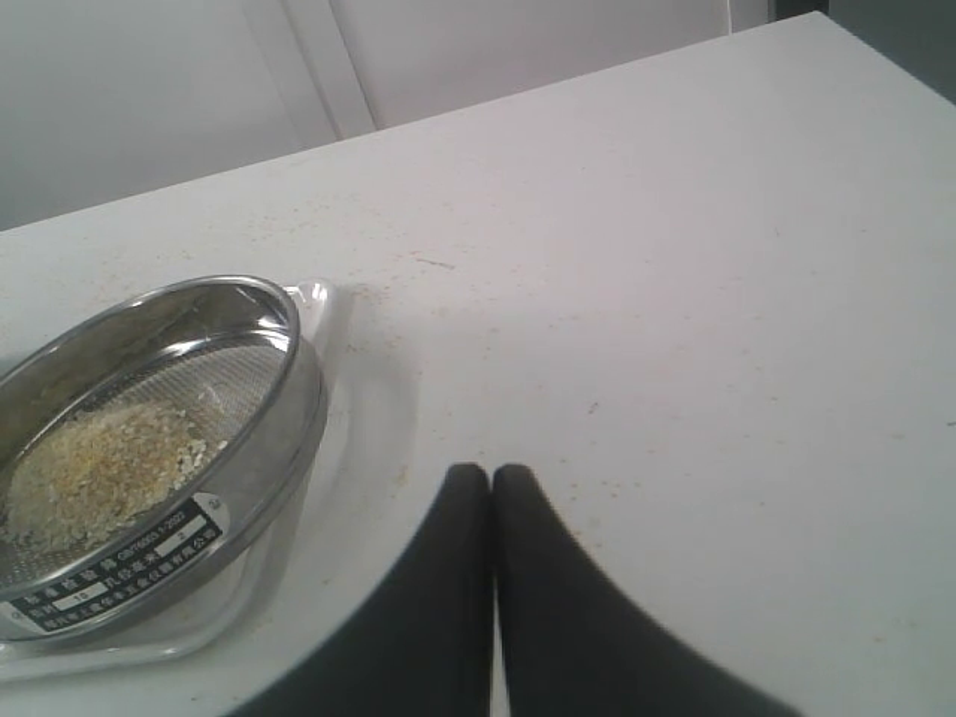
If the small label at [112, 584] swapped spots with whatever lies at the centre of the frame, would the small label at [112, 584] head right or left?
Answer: Right.
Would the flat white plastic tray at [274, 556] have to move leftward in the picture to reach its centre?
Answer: No.
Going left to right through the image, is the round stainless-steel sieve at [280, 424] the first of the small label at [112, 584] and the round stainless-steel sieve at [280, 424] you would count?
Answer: No.
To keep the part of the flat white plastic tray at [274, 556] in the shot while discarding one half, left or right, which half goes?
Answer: Right.
